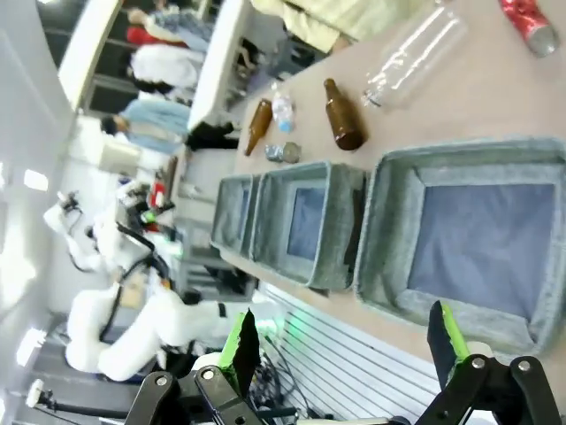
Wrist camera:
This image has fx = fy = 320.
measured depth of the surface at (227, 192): 103 cm
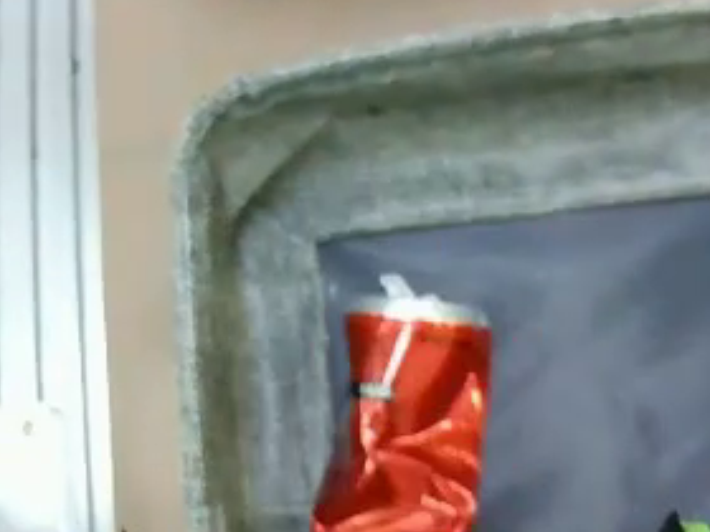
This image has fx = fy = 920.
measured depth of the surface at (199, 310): 28 cm
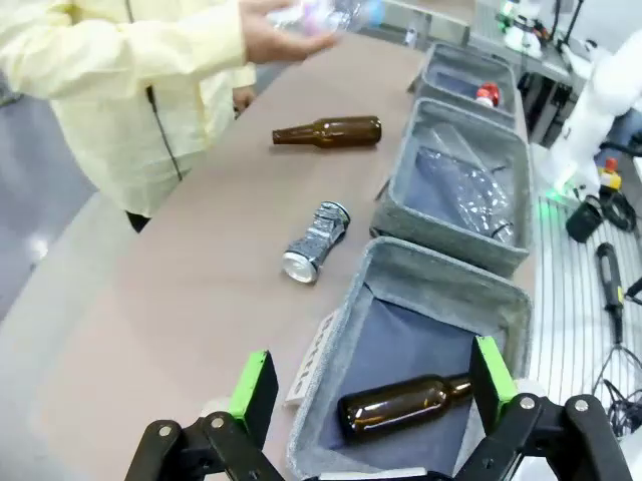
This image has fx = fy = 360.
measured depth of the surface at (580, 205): 76 cm
